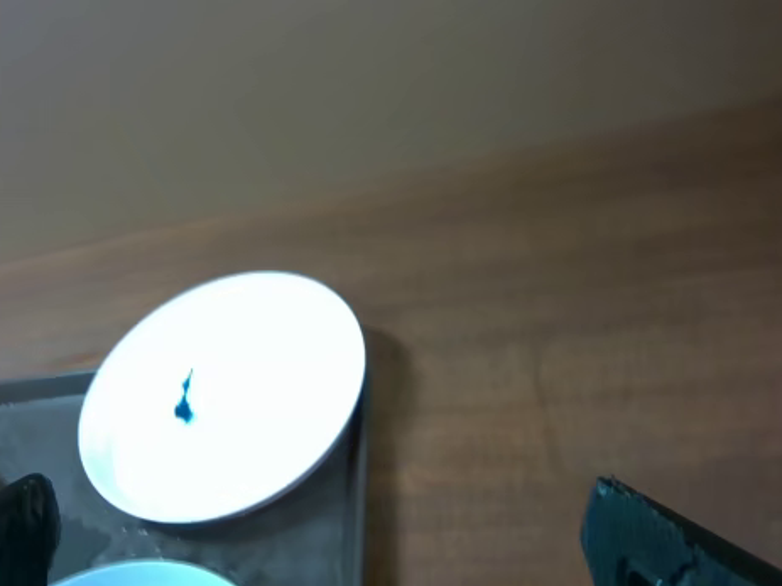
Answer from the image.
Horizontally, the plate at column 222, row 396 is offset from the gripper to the left.
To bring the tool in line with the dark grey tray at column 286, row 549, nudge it left.
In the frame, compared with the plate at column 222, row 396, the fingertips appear lower.
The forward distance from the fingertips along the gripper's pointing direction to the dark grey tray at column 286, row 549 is 122 mm.
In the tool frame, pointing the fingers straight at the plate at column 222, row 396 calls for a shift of 65 mm left and 130 mm down.
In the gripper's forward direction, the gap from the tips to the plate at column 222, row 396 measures 223 mm.
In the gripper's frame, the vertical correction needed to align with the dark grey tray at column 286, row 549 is 151 mm down.
